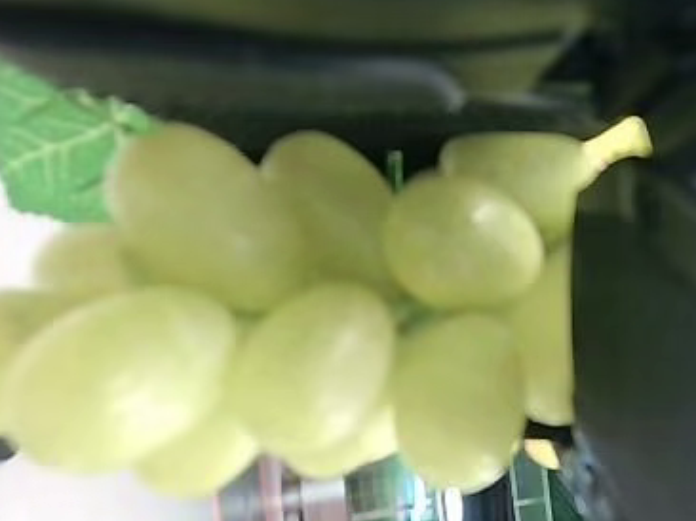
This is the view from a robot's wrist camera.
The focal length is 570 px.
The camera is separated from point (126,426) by 6.5 centimeters.
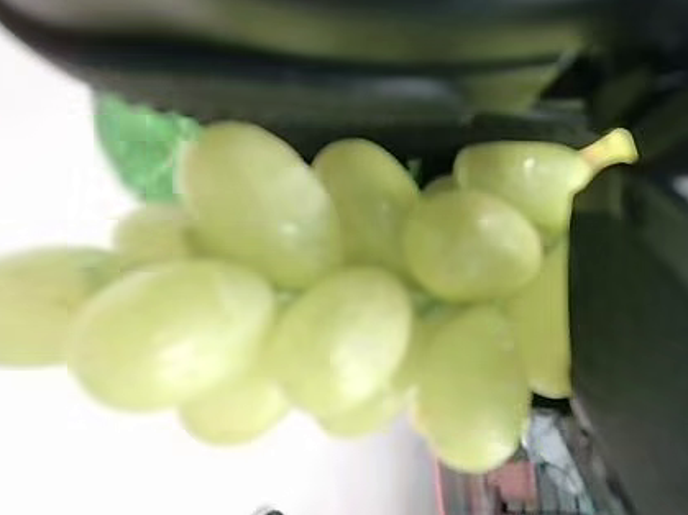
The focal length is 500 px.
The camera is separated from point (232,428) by 8.0 centimeters.
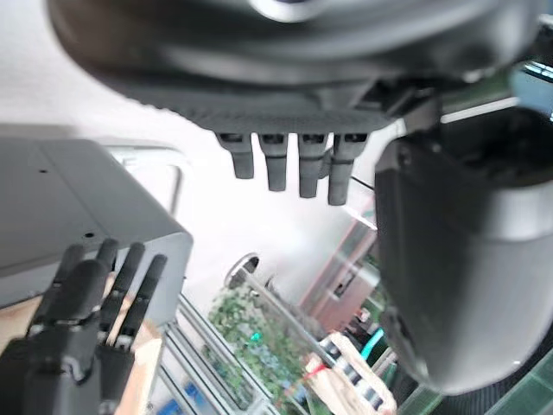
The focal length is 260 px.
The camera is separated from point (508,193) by 7.2 centimeters.
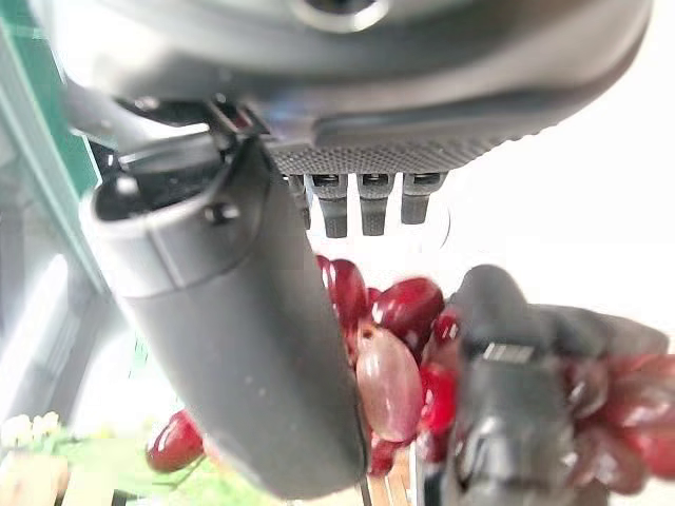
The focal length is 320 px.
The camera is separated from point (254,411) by 7.4 centimeters.
